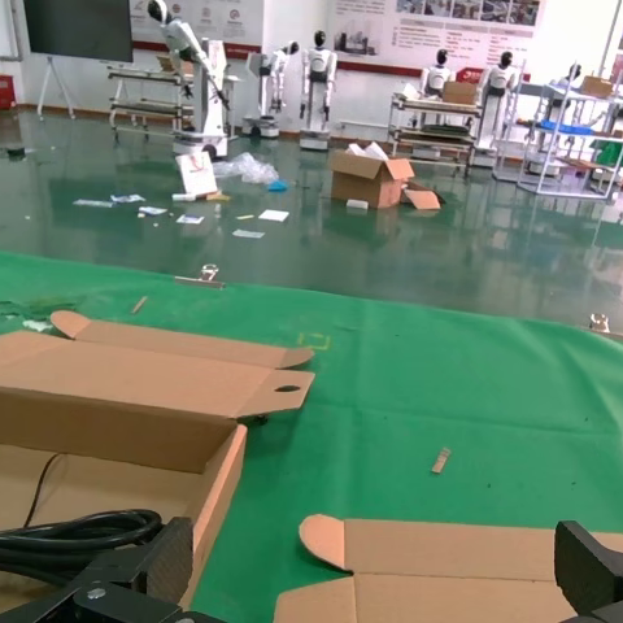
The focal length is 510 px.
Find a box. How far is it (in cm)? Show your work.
Position in the image: (362, 178)
Opposite edges: (332, 177), (401, 184)
Apparent size = √((401 − 332)² + (184 − 177)²) = 69 px
Physical size ≈ 57.1 cm
Depth = focal length × physical size ÷ apparent size = 510 × 57.1 ÷ 69 = 422.0 cm
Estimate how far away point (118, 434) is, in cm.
39.7
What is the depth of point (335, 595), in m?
0.310
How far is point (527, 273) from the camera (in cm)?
323.9
